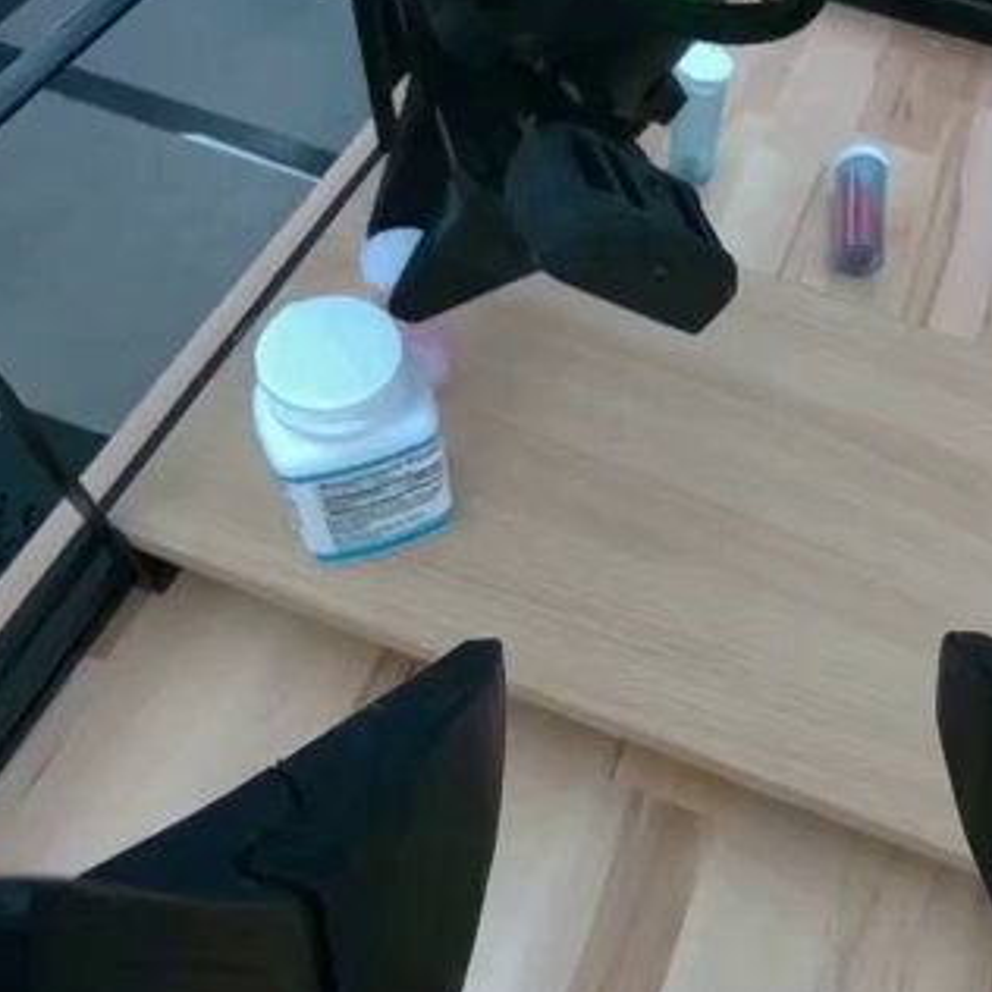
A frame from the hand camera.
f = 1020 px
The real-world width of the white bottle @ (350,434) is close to 0.048m.
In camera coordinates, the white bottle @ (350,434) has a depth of 0.274m.
